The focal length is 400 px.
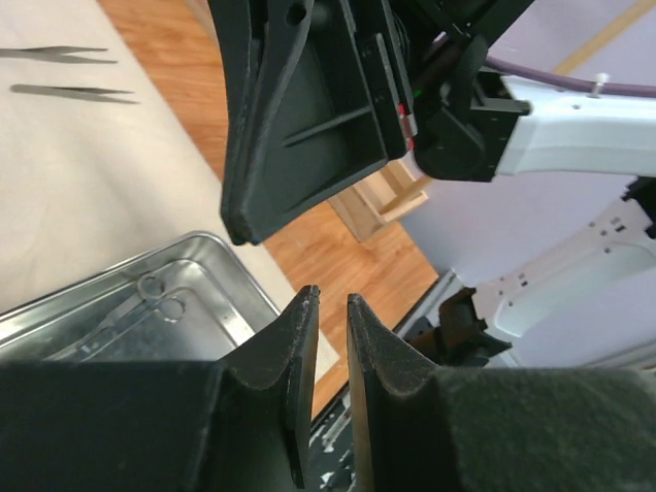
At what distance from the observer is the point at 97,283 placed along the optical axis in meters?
0.33

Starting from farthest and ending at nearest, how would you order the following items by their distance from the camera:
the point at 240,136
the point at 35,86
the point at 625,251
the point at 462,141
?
the point at 35,86, the point at 625,251, the point at 462,141, the point at 240,136

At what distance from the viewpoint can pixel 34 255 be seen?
32.7 centimetres

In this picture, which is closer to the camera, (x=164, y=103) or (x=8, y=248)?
(x=8, y=248)

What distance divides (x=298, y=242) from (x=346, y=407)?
22.3cm

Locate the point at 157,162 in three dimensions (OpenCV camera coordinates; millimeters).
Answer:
(-196, -96, 463)

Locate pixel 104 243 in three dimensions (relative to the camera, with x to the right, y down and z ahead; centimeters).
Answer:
(-20.6, -0.2, 37.1)

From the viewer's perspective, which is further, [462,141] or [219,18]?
[462,141]

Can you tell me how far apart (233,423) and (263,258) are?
1.493ft

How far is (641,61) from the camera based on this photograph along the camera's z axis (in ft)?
1.89

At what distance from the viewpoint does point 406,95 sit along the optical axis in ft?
0.57

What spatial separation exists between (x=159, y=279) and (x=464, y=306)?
0.35 metres

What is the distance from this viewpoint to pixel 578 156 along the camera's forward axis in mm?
282

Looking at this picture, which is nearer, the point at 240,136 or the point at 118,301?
the point at 240,136

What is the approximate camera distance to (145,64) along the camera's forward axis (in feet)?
1.79

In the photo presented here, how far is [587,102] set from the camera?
0.873 feet

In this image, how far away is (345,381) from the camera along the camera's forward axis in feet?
1.57

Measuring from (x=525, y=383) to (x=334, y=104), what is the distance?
0.15 meters

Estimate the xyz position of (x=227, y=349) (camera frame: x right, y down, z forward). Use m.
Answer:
(-0.099, 0.101, 0.396)

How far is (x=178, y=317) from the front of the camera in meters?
0.38

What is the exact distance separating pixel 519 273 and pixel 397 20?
1.070ft

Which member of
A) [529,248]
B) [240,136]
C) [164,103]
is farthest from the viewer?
[529,248]

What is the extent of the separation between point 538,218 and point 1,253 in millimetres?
765
